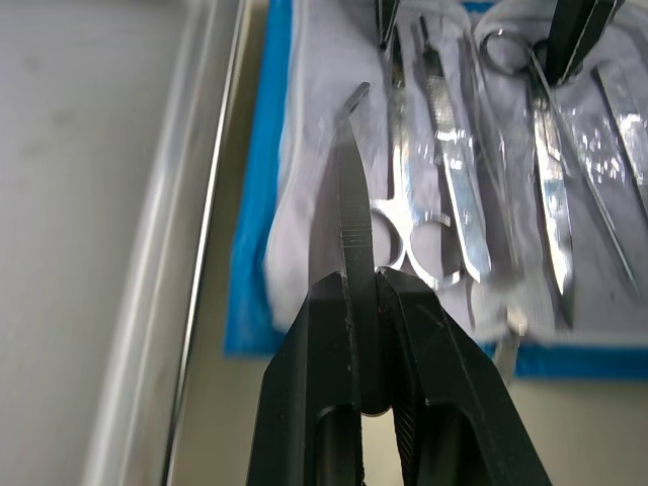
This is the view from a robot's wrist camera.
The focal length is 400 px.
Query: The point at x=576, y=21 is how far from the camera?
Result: It's about 152 millimetres away.
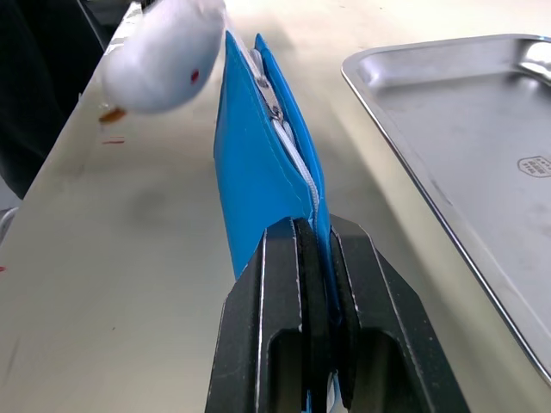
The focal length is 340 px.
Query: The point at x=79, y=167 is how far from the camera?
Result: It's about 225 millimetres away.
